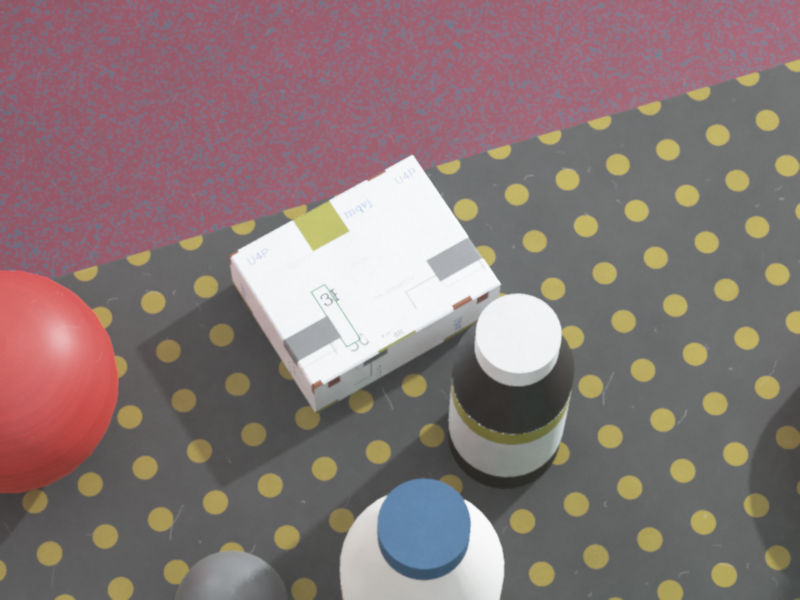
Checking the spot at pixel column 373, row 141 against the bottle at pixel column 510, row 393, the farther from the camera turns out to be the spot at pixel column 373, row 141.
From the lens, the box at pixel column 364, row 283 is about 90.2 cm away.
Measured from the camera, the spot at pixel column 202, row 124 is 173.8 cm away.
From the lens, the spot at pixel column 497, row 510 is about 89.7 cm away.
